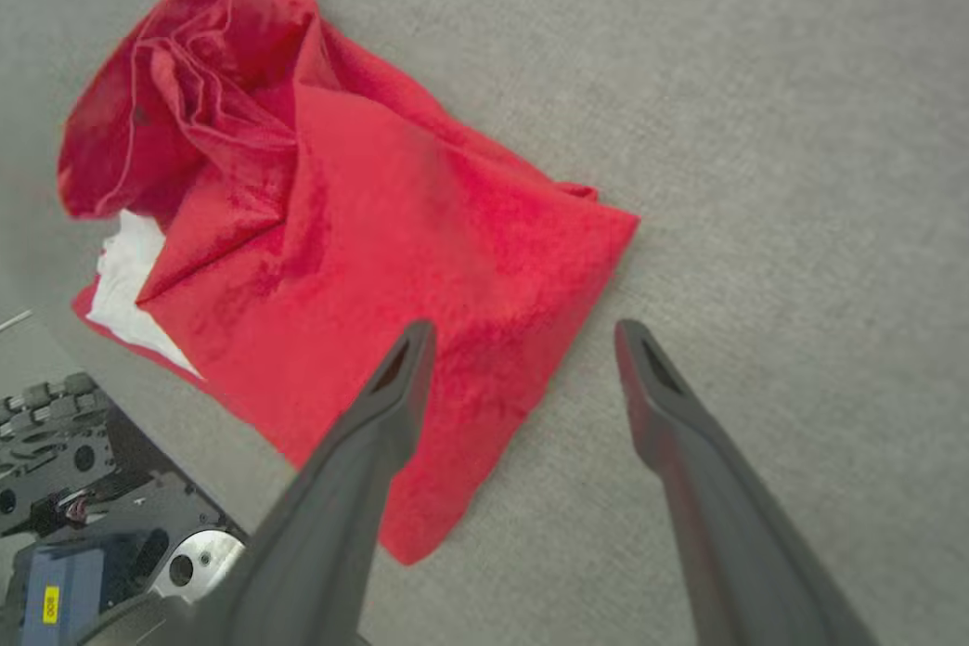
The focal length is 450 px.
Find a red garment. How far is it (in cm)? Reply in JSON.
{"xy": [374, 229], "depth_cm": 15.6}
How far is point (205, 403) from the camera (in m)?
0.21
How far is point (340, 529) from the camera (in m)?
0.06
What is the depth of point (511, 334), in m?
0.16
